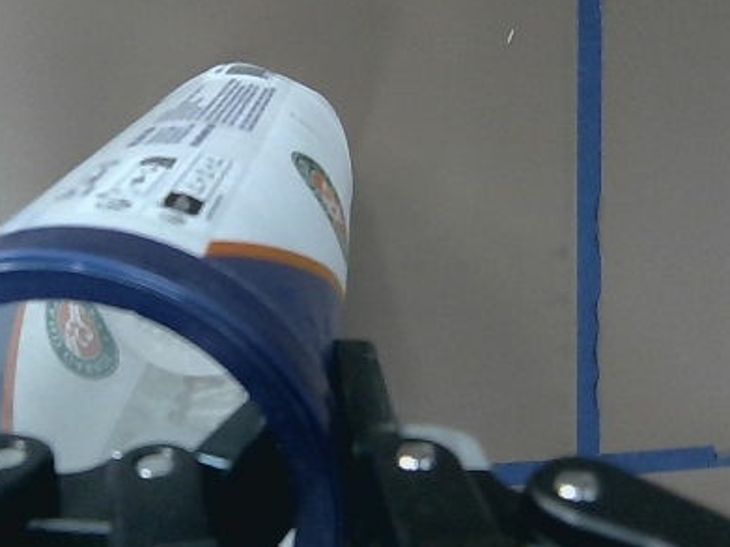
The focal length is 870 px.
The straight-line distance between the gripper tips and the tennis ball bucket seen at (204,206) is 4.0 centimetres.
